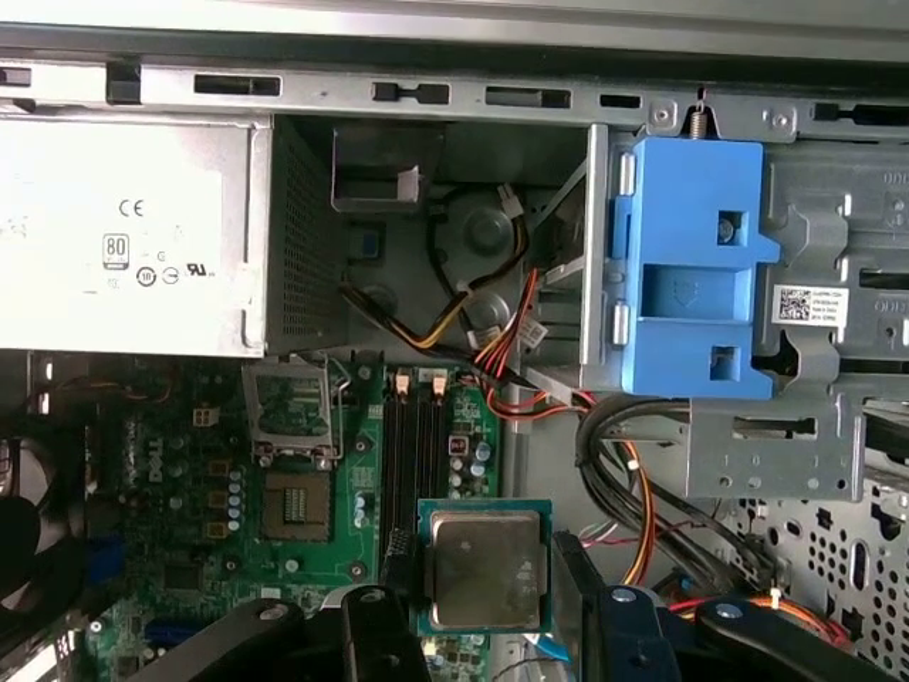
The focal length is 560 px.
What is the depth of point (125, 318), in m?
0.187
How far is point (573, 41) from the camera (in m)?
0.172
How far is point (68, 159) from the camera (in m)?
0.185
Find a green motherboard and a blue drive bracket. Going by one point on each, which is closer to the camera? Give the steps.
Green motherboard: at (222, 532), depth ≈ 32.6 cm
Blue drive bracket: at (686, 235), depth ≈ 17.6 cm
Comparison: 17.6 < 32.6
Closer: blue drive bracket
